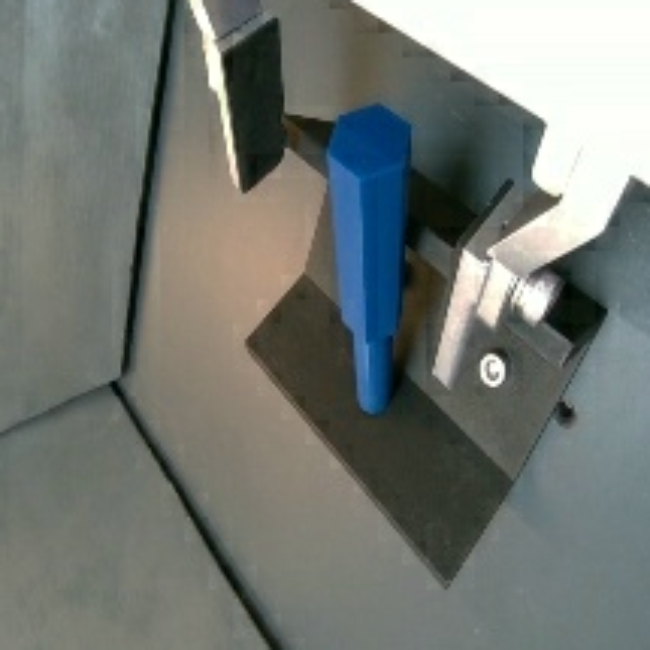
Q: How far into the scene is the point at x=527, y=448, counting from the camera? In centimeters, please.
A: It's about 17.6 cm away.
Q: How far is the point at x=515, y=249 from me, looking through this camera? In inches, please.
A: Roughly 3.8 in.
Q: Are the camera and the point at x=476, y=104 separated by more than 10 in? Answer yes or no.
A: no
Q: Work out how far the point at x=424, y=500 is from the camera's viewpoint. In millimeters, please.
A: 182 mm or so.
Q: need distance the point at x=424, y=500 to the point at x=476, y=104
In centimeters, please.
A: It comes to 11.6 cm.
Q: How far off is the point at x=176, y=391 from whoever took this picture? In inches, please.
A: The point at x=176, y=391 sits about 13.4 in away.
